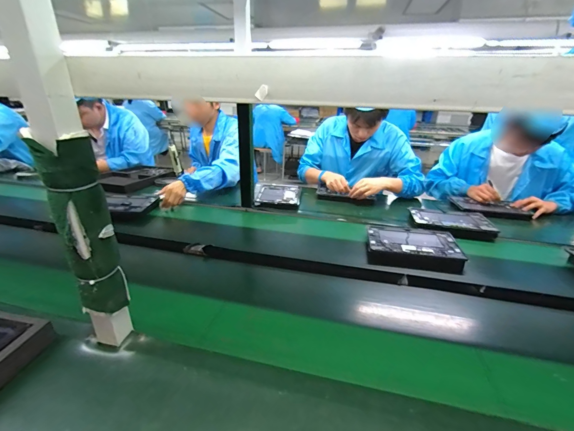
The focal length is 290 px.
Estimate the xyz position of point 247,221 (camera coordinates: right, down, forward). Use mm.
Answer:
(-145, 22, 1063)

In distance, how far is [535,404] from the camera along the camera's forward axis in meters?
0.425

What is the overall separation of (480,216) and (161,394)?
109.8 cm

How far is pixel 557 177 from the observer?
117.1 cm

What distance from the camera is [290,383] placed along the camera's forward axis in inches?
17.93

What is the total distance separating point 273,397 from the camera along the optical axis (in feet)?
1.425

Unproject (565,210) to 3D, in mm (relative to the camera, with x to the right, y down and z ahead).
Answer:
(1085, -19, 1121)

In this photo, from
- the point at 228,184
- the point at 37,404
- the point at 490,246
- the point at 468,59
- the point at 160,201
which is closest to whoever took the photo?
the point at 468,59

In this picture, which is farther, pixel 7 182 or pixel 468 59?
pixel 7 182

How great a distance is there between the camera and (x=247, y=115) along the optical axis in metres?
0.936

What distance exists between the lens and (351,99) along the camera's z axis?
301mm

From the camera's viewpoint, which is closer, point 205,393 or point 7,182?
point 205,393

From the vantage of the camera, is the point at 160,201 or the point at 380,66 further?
the point at 160,201

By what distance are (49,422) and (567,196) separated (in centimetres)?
164.1

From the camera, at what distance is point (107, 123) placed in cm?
160.4

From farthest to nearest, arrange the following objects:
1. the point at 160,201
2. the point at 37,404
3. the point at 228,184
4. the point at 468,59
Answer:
the point at 228,184, the point at 160,201, the point at 37,404, the point at 468,59

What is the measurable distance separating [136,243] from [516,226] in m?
1.354

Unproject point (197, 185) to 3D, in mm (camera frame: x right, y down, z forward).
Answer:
(-357, -120, 1145)

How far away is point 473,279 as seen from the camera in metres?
0.740

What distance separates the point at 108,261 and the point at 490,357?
663 millimetres

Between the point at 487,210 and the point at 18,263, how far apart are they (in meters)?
1.552

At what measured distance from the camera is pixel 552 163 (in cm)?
116.1

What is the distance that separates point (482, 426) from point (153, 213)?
3.488 ft
